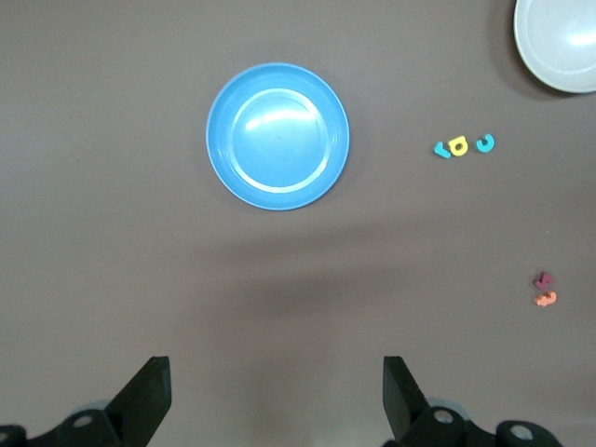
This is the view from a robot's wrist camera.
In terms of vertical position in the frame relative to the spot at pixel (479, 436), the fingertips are further up.
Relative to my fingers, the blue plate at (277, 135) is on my left.
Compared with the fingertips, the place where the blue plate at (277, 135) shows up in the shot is higher.
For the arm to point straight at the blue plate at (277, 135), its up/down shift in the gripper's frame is 162 millimeters up.
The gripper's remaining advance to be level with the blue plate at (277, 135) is 366 millimeters.
